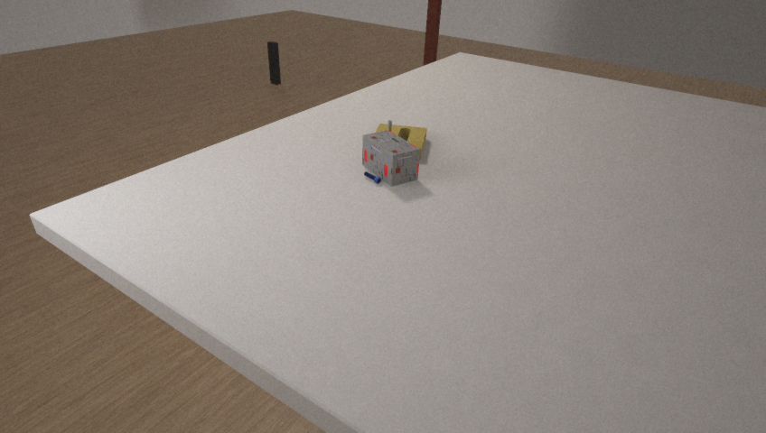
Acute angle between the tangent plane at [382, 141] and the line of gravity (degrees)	89
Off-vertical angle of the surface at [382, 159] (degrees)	0
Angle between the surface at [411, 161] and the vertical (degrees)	0
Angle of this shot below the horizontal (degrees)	31
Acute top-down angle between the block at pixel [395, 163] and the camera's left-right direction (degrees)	58
